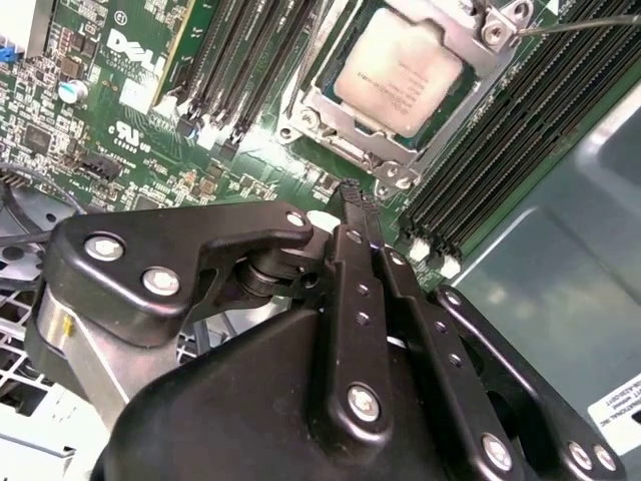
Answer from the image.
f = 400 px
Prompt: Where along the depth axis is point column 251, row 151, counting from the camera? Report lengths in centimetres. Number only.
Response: 19.2

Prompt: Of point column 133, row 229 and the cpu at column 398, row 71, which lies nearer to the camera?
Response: point column 133, row 229

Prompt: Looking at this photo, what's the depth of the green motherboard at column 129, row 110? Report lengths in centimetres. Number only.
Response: 18.3

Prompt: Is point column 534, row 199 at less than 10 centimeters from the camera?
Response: no

